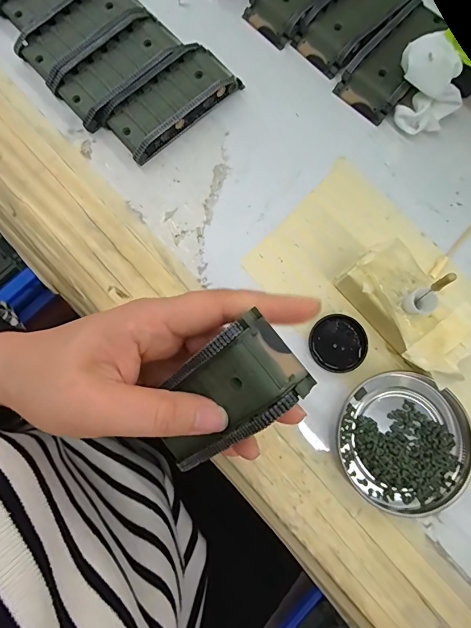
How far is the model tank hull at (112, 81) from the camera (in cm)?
28.6
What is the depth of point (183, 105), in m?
0.271
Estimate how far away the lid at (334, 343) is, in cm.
25.0
